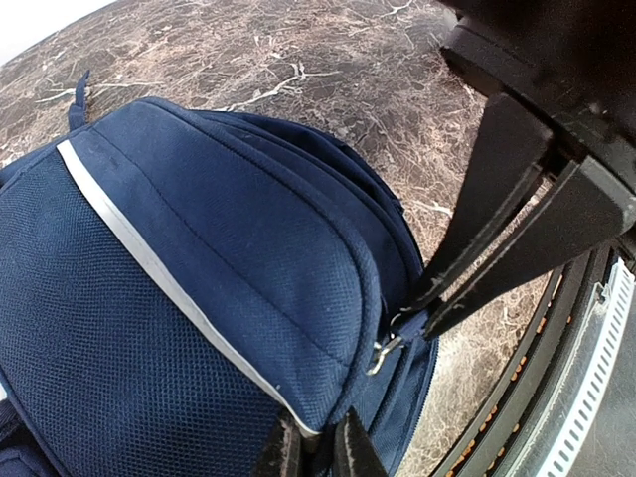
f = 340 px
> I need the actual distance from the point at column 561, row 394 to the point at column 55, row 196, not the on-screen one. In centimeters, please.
39.8
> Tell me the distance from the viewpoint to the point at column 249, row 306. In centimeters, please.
9.3
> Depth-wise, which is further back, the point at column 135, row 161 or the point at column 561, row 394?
point at column 561, row 394
